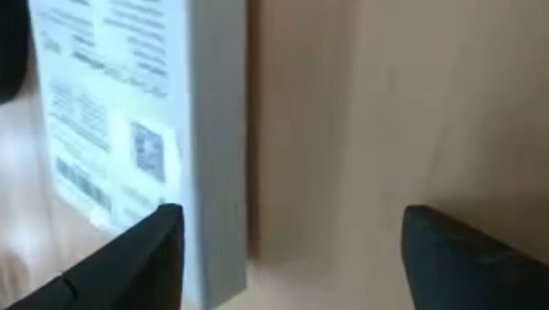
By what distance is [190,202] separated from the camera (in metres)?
0.131

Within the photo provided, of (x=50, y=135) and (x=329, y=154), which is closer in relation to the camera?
(x=329, y=154)

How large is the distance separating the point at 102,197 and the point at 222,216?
4.9cm

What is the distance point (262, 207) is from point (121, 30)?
0.186 feet

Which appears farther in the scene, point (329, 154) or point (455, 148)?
point (329, 154)

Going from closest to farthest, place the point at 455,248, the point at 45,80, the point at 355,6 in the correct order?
the point at 455,248 → the point at 355,6 → the point at 45,80

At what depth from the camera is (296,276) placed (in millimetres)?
145

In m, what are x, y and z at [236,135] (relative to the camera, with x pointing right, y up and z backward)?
(-0.009, 0.005, -0.127)

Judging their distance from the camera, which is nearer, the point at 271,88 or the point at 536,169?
the point at 536,169

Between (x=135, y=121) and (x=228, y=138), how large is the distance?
1.07 inches

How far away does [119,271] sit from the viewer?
0.075 meters

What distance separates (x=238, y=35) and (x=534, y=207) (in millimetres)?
65

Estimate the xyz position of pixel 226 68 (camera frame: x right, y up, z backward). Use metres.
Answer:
(-0.011, 0.019, -0.119)

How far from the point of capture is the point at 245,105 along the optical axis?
126 mm

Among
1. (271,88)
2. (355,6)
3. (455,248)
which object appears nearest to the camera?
(455,248)

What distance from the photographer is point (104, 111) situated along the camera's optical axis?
147mm

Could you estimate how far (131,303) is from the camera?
2.80 inches

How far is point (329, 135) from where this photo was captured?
0.403 feet

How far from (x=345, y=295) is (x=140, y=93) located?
2.70 inches

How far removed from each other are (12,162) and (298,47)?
0.198m

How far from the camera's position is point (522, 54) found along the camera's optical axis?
0.294ft

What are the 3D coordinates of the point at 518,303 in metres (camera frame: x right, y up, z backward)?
(0.030, -0.019, -0.072)

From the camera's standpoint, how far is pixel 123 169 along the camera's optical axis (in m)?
0.150
